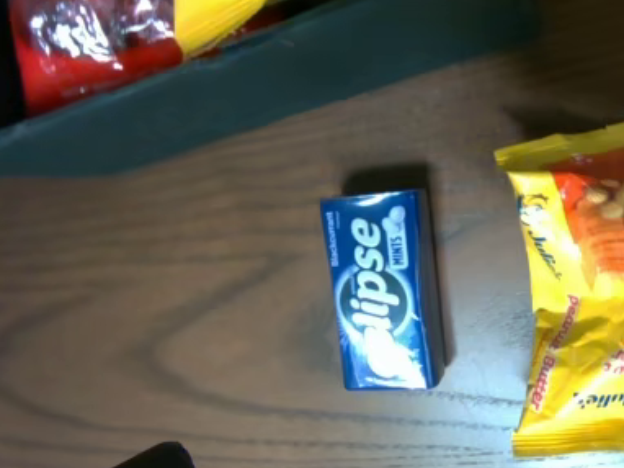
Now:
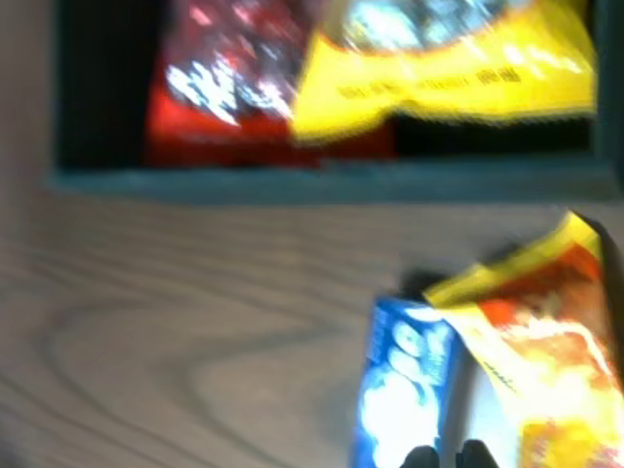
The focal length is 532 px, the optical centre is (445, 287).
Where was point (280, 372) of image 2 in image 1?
[247, 320]
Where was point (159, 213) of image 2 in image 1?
[70, 199]
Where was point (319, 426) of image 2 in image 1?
[302, 359]
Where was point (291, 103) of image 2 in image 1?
[167, 13]
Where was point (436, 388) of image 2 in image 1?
[403, 271]
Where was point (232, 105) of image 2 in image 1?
[105, 42]
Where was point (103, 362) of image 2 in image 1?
[62, 373]
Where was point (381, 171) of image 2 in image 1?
[280, 28]
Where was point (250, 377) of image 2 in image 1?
[219, 335]
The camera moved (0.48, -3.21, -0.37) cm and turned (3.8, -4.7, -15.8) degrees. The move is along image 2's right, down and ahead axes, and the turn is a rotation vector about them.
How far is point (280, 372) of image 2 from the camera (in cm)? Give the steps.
Match in image 1: (247, 320)
Lens distortion: small
With the camera's turn undone = (247, 320) rotated by (-3.8, 4.7, 15.8) degrees = (288, 306)
Parallax in y = 306 - 372 = -66 px
Pixels from centre = 306 - 287 = 19 px
Depth = (focal length * move down - pixels from centre * move ahead) / parallax = (532 * (-3.21) - 19 * (-0.37)) / (-66) = (-1707.72 - (-7.03)) / (-66) = -1700.69 / (-66) = 25.8 cm
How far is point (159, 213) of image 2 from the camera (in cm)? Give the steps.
Match in image 1: (70, 199)
Lens distortion: small
With the camera's turn undone = (70, 199) rotated by (-3.8, 4.7, 15.8) degrees = (166, 151)
Parallax in y = 151 - 213 = -62 px
Pixels from centre = 151 - 287 = -136 px
Depth = (focal length * move down - pixels from centre * move ahead) / parallax = (532 * (-3.21) - (-136) * (-0.37)) / (-62) = (-1707.72 - 50.32) / (-62) = -1758.04 / (-62) = 28.4 cm
